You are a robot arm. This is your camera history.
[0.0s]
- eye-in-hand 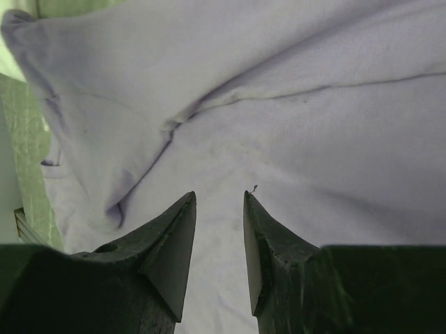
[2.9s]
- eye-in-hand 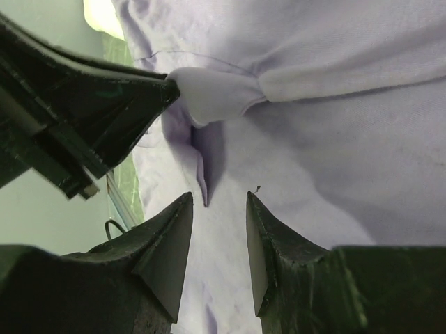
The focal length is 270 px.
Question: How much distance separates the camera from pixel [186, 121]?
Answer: 0.249 metres

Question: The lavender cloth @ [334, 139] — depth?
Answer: 0.143 metres

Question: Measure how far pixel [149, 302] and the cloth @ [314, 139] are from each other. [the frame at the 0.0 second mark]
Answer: 0.123 metres

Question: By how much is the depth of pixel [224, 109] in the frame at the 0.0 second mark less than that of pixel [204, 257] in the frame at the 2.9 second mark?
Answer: 0.119 metres

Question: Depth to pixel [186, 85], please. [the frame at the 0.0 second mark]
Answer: 0.199 metres

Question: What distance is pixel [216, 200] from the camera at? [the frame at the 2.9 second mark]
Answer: 0.259 metres

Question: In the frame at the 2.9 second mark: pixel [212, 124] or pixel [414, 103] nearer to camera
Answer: Pixel [414, 103]

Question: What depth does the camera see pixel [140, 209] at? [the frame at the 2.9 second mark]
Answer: 0.489 metres

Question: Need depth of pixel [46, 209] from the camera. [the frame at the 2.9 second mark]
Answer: 0.619 metres

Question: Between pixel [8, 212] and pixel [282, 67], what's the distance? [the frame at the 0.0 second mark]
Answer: 0.711 metres

